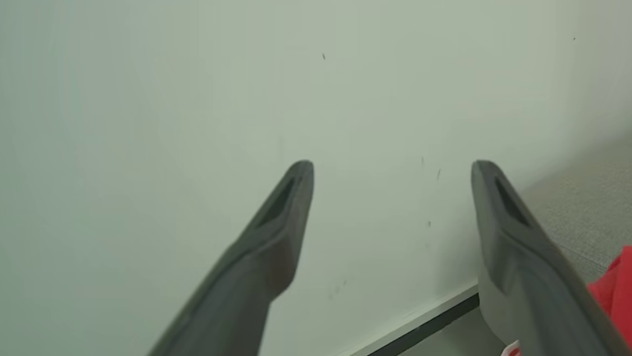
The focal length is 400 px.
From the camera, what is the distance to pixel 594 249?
469 millimetres

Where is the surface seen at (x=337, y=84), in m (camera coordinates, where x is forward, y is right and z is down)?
(0.603, 0.034, -0.141)

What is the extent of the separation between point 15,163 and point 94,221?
4.10 inches

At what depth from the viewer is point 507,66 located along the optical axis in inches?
28.16

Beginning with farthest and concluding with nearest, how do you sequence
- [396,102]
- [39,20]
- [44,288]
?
[396,102]
[44,288]
[39,20]

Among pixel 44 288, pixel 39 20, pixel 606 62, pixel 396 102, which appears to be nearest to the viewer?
pixel 39 20

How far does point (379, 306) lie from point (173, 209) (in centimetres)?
41.3

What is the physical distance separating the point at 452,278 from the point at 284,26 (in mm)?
592

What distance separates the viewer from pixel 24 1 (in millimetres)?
451

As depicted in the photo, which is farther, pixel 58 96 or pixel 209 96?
pixel 209 96

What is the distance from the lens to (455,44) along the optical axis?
65.8 cm

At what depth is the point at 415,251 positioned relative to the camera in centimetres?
75.2

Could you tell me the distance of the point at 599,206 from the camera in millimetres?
543

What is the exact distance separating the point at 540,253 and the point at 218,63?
0.514 metres

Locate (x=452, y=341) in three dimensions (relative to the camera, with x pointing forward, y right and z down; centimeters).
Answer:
(79.7, 28.2, 34.0)

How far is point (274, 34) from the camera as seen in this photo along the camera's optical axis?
0.549 meters

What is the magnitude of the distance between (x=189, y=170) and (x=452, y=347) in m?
0.610

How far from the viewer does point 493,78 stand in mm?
710

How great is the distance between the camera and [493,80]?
2.336 feet

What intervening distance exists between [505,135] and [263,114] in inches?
19.47

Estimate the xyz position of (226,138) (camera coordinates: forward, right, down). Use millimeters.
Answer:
(567, -116, -54)

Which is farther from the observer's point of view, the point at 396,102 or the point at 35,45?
the point at 396,102

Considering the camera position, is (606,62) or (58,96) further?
(606,62)
